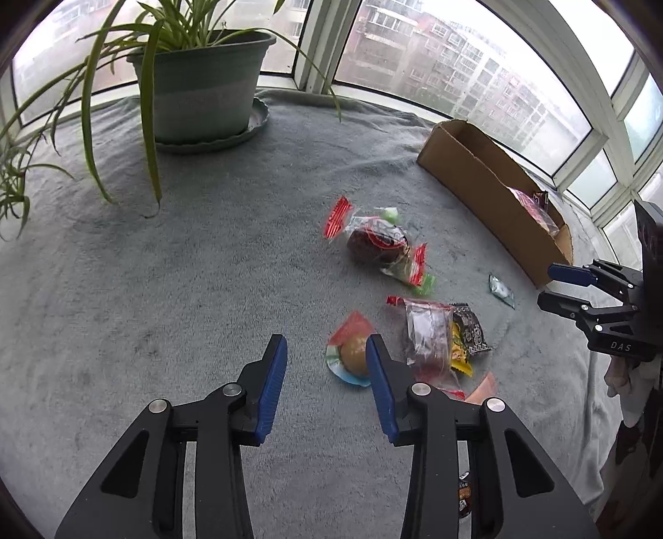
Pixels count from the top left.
Q1. how about the round bun pack at (351, 357), is it farther than 6cm from the camera
(yes/no)
A1. yes

Q2. hey which is further back, pixel (514, 219) or the potted spider plant at (199, 78)
A2. In this photo, of pixel (514, 219) and the potted spider plant at (199, 78), the more distant one is pixel (514, 219).

Q3. Next, the distance between the potted spider plant at (199, 78) and the round bun pack at (351, 357).
A3. The straight-line distance between the potted spider plant at (199, 78) and the round bun pack at (351, 357) is 24.0cm.

Q4. Pixel (210, 412) nearer to the lens than pixel (326, 242)? (yes/no)
A4. yes

Q5. Pixel (243, 276) and pixel (279, 188): which one is nearer to the camera?
A5. In the depth comparison of pixel (243, 276) and pixel (279, 188), the closer one is pixel (243, 276).

